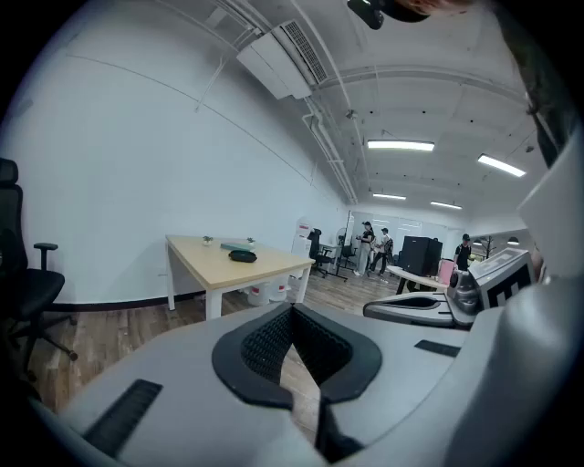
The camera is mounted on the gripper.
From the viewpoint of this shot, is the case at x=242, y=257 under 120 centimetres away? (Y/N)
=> Y
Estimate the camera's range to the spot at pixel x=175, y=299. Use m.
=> 1.149 metres
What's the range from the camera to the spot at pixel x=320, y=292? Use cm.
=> 238.6 centimetres
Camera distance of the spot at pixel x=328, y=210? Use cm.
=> 441.9 centimetres
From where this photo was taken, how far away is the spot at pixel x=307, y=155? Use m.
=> 2.845 metres
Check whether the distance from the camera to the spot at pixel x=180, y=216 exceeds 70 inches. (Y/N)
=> N
